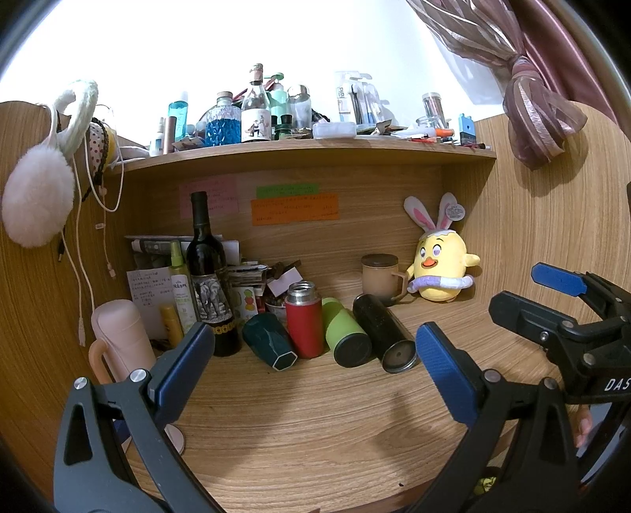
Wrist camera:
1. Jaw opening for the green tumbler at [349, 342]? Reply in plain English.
Approximately 0.059 m.
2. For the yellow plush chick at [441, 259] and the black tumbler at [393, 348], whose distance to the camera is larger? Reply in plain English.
The yellow plush chick, I'd say.
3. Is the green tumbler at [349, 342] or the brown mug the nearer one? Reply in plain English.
The green tumbler is in front.
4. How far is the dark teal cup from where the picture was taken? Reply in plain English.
0.377 m or so.
